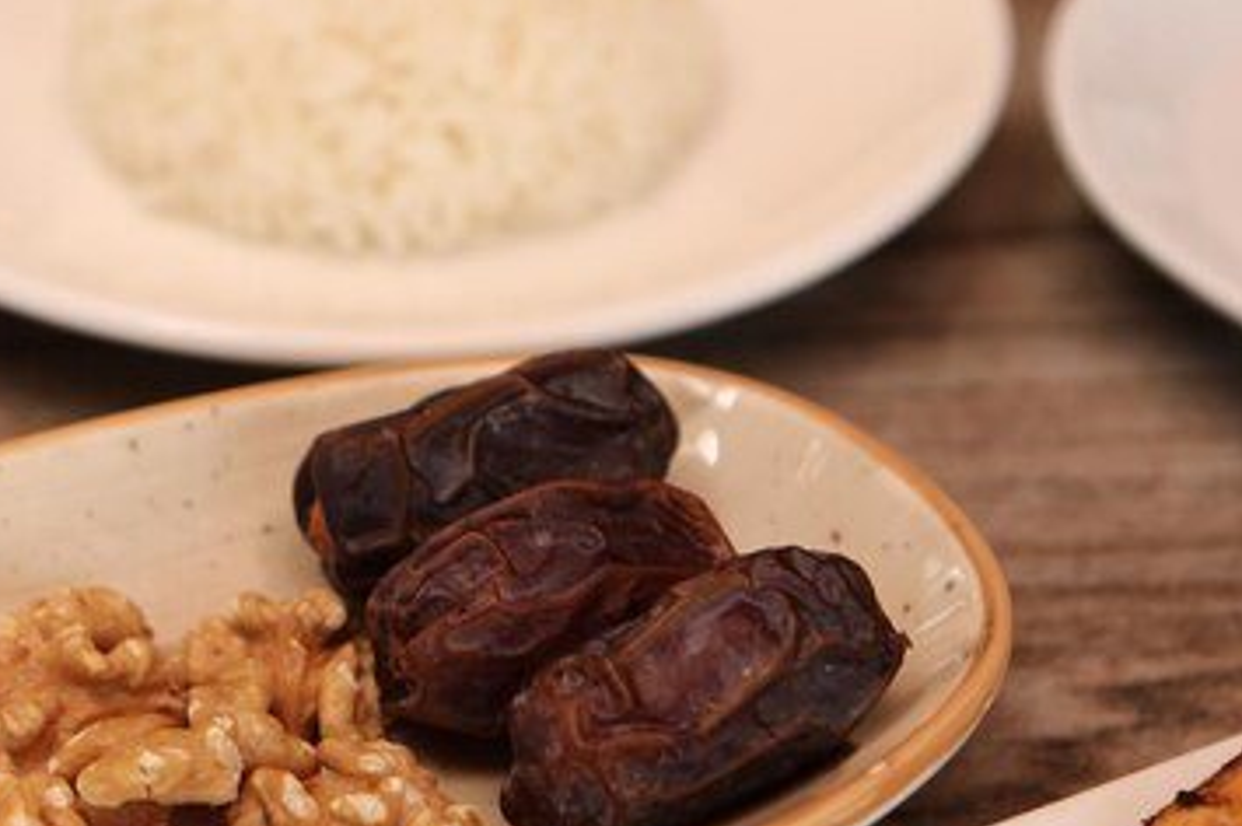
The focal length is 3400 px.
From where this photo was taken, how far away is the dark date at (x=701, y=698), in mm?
368

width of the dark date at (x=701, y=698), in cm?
2.3

